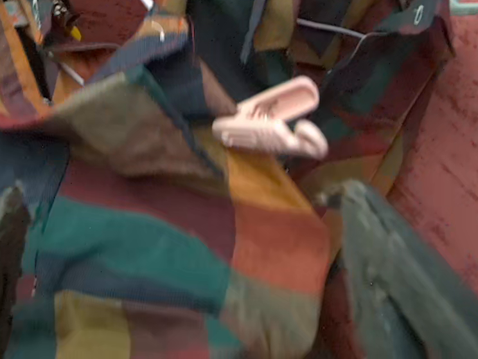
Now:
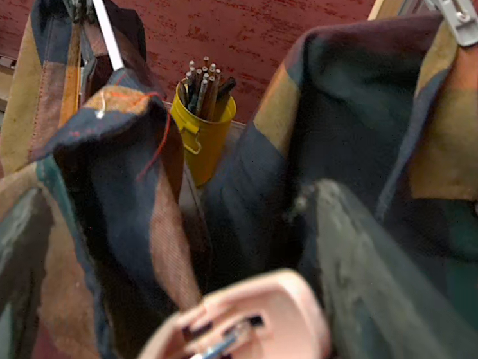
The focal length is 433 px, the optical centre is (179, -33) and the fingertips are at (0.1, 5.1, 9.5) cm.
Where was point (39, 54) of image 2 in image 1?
out of view
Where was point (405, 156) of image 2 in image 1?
[254, 24]
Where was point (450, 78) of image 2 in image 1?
out of view
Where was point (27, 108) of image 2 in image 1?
out of view
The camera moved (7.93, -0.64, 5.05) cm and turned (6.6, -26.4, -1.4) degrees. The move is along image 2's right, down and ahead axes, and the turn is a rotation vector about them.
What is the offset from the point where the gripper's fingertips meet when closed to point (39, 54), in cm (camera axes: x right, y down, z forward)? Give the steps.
In image 1: out of view, so can't triangulate
Estimated depth ~ 27.0 cm
Right of the camera ~ -8.7 cm
Down from the camera ~ 5.1 cm
Offset = (right, down, depth) - fingertips = (-8.7, 5.1, 27.0) - (0.1, 5.1, 9.5) = (-8.8, 0.0, 17.5) cm
Between the fingers? no
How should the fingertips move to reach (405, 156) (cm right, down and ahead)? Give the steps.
In image 1: (254, 24)
Lens distortion: small
Without the rotation = (254, 24) rotated by (-6.6, 26.4, 1.4) degrees = (499, 101)
Parallax in x = 499 - 405 = 94 px
Pixels from centre = 499 - 179 = 320 px
Depth = (focal length * move right - pixels from centre * move ahead) / parallax = (433 * 7.93 - 320 * 5.05) / 94 = (3433.69 - 1616) / 94 = 1817.69 / 94 = 19.3 cm
Right of the camera ~ 10.1 cm
Down from the camera ~ 7.9 cm
Offset = (right, down, depth) - fingertips = (10.1, 7.9, 19.3) - (0.1, 5.1, 9.5) = (10.0, 2.8, 9.8) cm
Between the fingers? no
